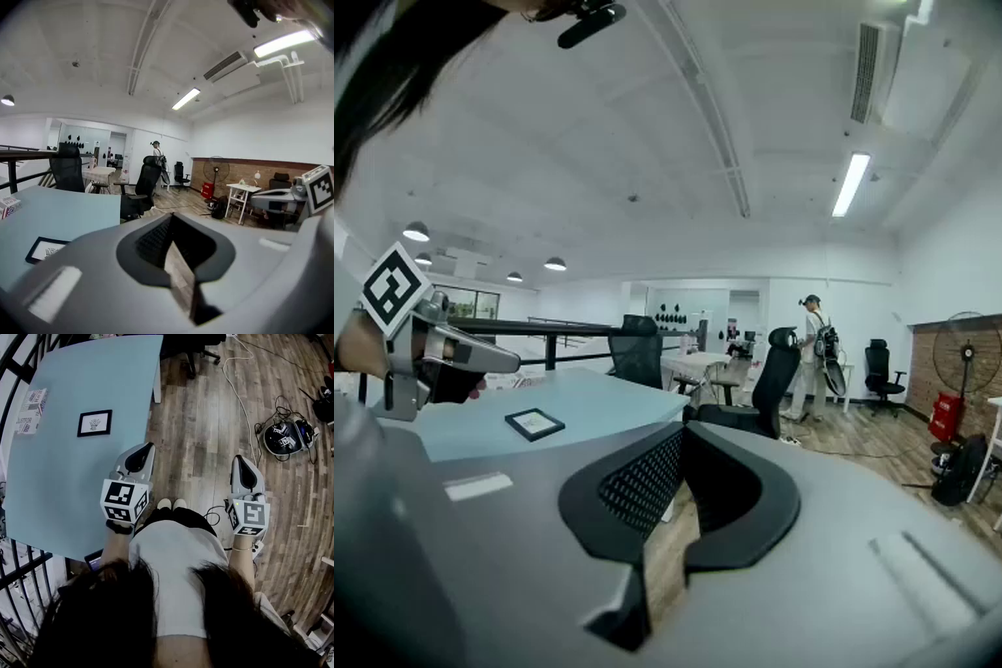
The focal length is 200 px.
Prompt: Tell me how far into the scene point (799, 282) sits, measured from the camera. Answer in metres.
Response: 3.07 m.

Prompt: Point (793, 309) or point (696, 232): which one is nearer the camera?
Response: Point (793, 309).

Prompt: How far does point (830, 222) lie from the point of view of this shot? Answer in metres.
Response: 2.67 m.

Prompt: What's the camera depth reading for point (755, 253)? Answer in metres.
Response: 3.42 m.

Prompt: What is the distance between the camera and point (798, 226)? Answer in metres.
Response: 3.02 m.

